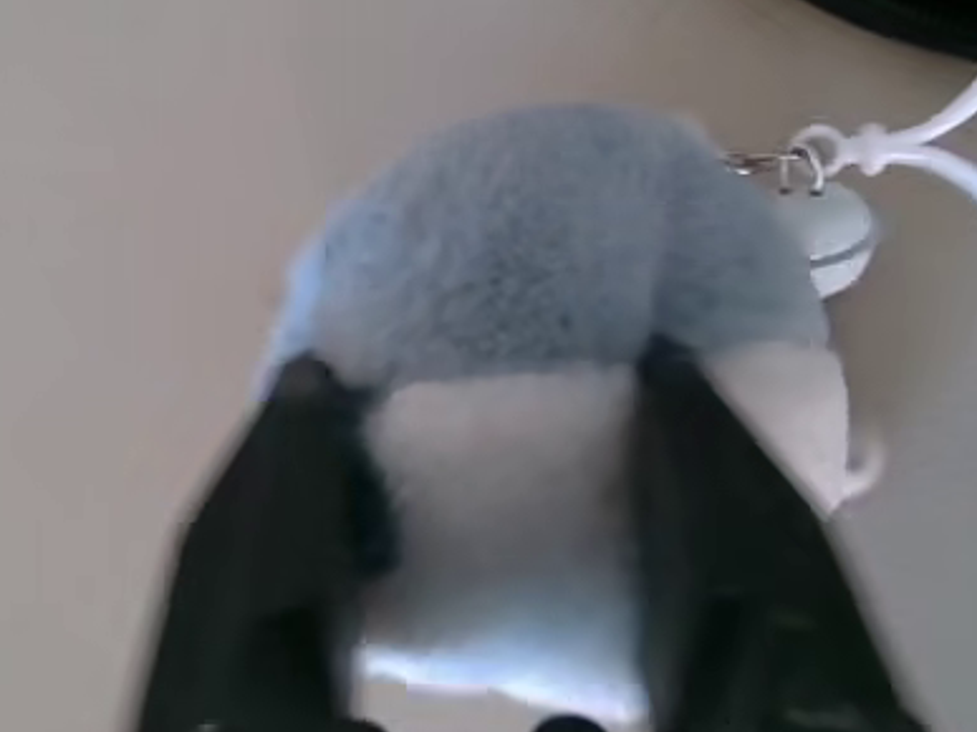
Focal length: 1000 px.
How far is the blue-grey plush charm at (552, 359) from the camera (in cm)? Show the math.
Real span ≈ 6.0 cm
Edges: (478, 122), (631, 609)
Span in the image = √((631 − 478)² + (609 − 122)²) = 510 px
Depth = focal length × real span / span in the image = 1000 × 6.0 / 510 = 11.8 cm
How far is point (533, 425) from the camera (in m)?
0.108
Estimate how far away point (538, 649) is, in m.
0.107
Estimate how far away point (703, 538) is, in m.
0.084
